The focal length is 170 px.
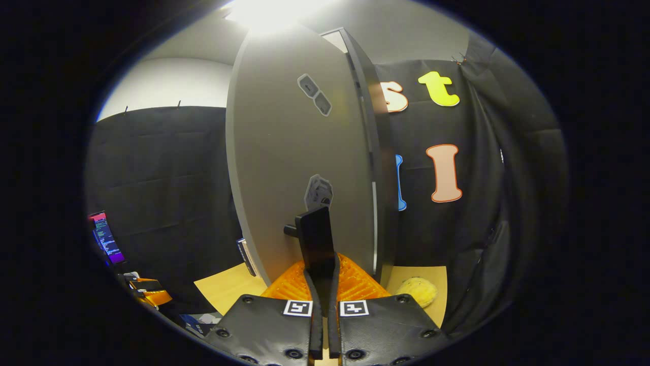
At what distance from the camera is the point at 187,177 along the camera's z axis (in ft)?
3.323

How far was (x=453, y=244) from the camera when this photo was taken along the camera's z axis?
59.0 cm

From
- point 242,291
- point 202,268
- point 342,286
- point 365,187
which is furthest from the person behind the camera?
point 202,268

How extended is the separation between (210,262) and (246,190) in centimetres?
152.9

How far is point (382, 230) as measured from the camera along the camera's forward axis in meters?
0.275

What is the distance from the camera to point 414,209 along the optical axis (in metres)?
0.677

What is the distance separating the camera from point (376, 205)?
28.0 centimetres

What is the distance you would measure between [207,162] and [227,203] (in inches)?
18.35

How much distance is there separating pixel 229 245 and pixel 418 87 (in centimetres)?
190.9

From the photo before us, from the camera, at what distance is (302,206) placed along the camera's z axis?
0.469 ft

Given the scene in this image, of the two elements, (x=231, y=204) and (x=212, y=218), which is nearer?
(x=212, y=218)

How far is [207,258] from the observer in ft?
3.321

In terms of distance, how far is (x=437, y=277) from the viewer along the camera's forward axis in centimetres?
51.0

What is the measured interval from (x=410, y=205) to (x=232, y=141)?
2.481ft

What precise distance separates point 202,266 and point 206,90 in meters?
2.211

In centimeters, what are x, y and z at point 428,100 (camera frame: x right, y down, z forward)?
(49.4, -47.1, 57.0)

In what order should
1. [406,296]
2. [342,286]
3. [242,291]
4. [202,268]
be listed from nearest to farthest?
[406,296] → [342,286] → [242,291] → [202,268]

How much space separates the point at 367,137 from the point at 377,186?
97 mm

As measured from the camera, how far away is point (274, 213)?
118 millimetres

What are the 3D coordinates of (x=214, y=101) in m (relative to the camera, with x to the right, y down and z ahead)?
(-1.378, -1.185, 1.388)

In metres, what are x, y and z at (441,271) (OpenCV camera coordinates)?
(0.565, 0.469, 0.551)

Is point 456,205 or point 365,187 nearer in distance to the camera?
point 365,187

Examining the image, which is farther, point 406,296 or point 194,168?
point 194,168
